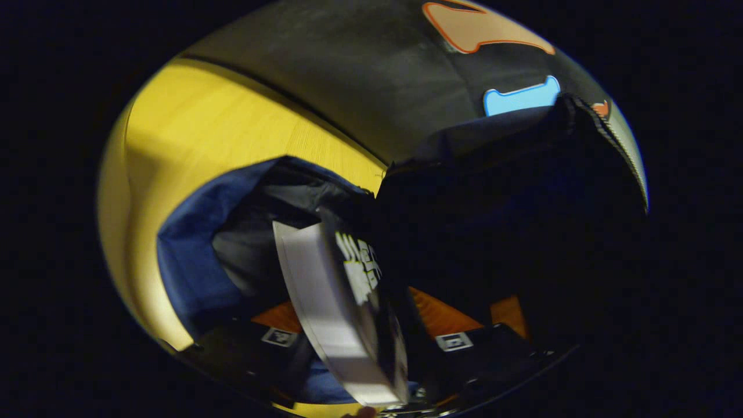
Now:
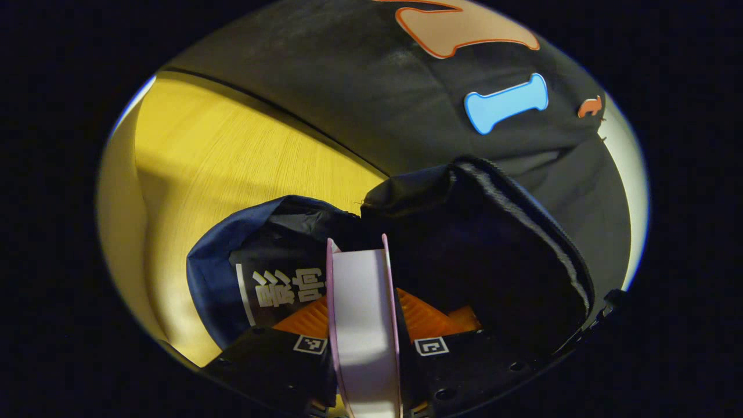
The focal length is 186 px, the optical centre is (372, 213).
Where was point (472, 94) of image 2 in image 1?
[492, 91]
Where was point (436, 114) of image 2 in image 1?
[453, 109]
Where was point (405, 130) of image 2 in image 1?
[420, 124]
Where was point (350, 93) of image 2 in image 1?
[368, 81]
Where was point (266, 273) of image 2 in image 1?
moved
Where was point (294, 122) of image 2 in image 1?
[302, 111]
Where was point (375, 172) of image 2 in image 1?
[383, 168]
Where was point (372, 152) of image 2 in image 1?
[383, 146]
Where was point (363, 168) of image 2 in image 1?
[372, 163]
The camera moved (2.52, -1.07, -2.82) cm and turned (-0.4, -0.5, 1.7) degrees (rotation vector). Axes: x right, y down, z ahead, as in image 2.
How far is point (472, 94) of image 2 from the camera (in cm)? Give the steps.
Match in image 1: (492, 91)
Lens distortion: too large to triangulate
Depth by eye ≈ 23.9 cm
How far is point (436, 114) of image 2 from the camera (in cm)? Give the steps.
Match in image 1: (453, 109)
Lens distortion: too large to triangulate
Depth by eye ≈ 30.6 cm
